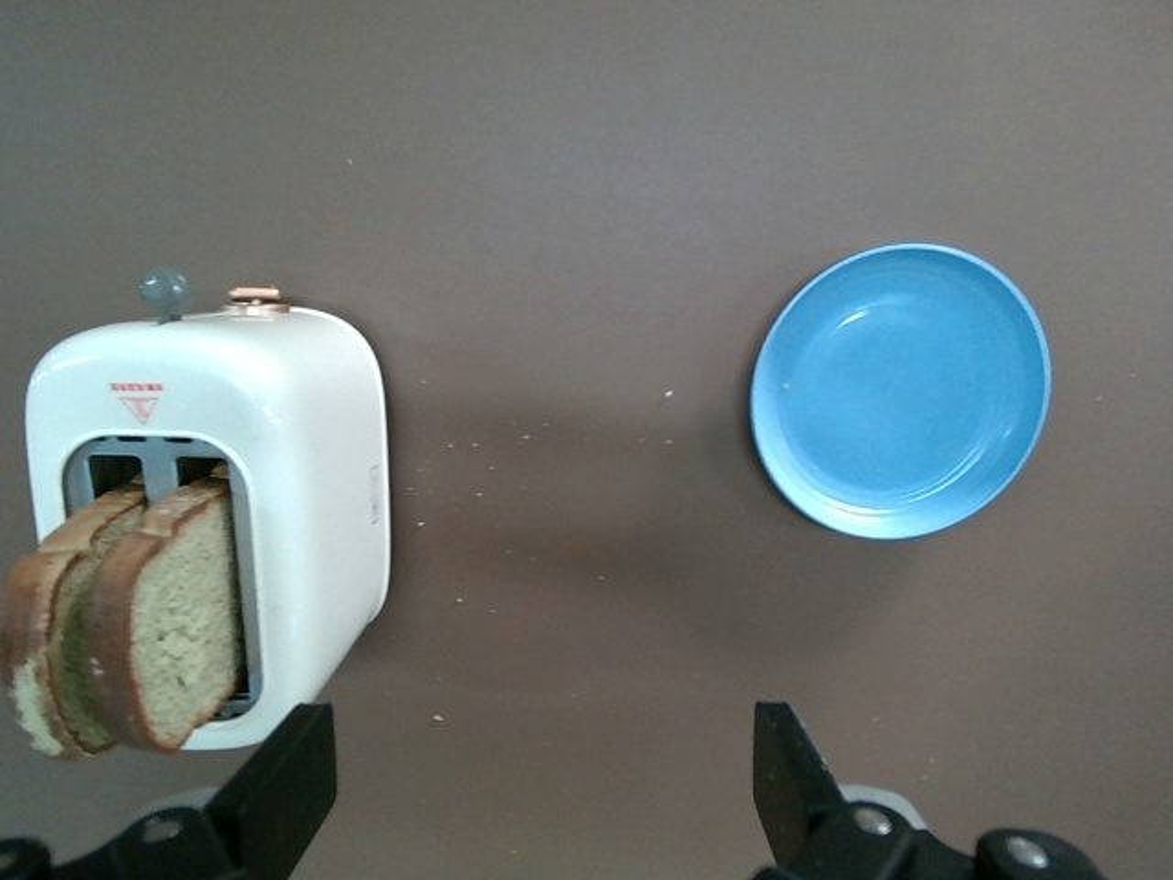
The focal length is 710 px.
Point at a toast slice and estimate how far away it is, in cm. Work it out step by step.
Position in the image: (165, 600)
Opposite edges: (155, 504), (173, 751)
Span in the image = sqrt((173 - 155)**2 + (751 - 504)**2) = 248 px
True span ~ 11.0 cm
Distance = focal length * true span / span in the image = 710 * 11.0 / 248 = 31.5 cm
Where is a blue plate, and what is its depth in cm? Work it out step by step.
Position in the image: (902, 389)
Opposite edges: (752, 391), (1049, 391)
Span in the image = 1049 - 752 = 297 px
True span ~ 19.7 cm
Distance = focal length * true span / span in the image = 710 * 19.7 / 297 = 47.1 cm
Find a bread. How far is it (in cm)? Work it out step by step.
Position in the image: (46, 594)
Opposite edges: (47, 753), (79, 509)
Span in the image = sqrt((79 - 47)**2 + (753 - 509)**2) = 246 px
True span ~ 10.2 cm
Distance = focal length * true span / span in the image = 710 * 10.2 / 246 = 29.4 cm
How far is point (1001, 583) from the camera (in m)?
0.525
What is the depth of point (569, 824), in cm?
56.8
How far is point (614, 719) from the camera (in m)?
0.547
